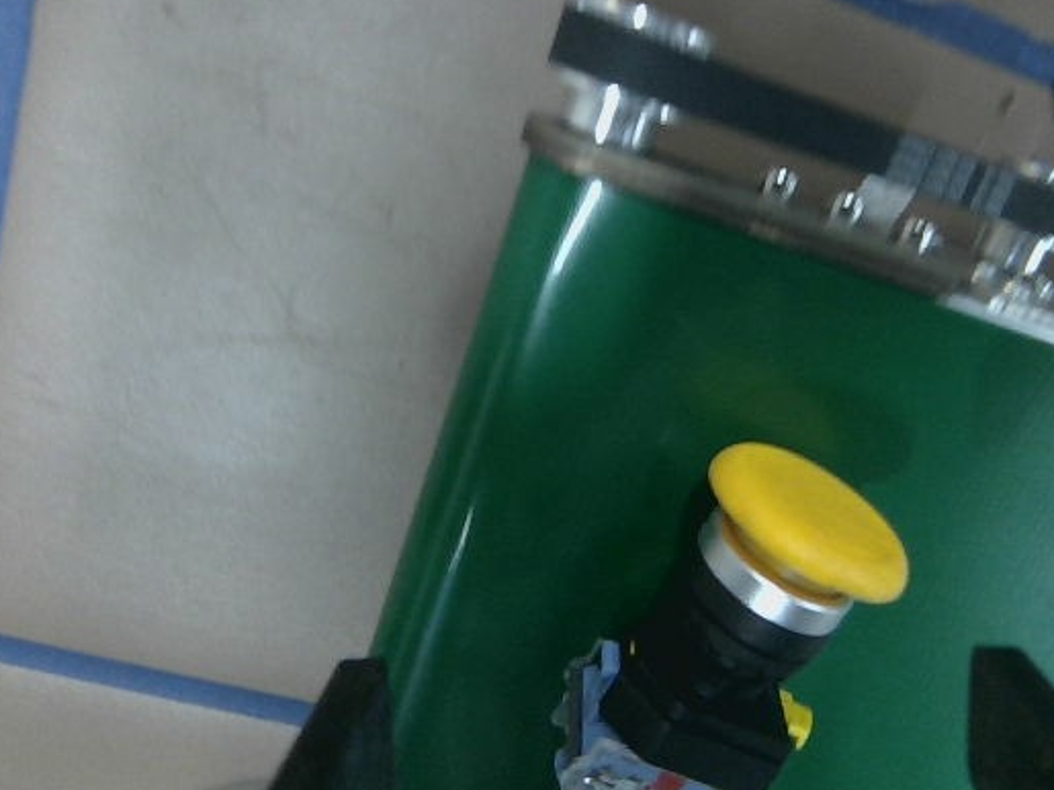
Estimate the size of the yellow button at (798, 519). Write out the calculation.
Physical size ~ 3.8 cm
Edge pixels: (728, 449), (880, 601)
Apparent size = sqrt((880 - 728)**2 + (601 - 449)**2) = 215 px
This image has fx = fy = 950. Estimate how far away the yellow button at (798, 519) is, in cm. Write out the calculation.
Depth = focal length * physical size / apparent size = 950 * 3.8 / 215 = 16.8 cm
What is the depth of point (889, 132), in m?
0.178
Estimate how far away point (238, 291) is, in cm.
23.4
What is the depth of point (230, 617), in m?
0.267
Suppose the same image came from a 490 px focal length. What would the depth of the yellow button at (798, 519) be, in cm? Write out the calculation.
Depth = focal length * physical size / apparent size = 490 * 3.8 / 215 = 8.7 cm
